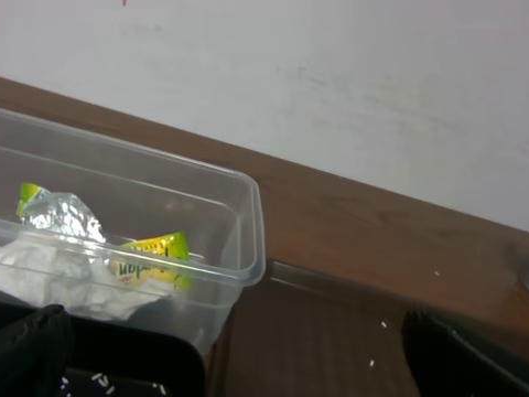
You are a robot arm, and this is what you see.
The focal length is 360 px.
[INFO] lateral gap to the tub located at (246, 221): right 0.7 cm
[INFO] gripper advance to level with the tub located at (246, 221): 17.5 cm
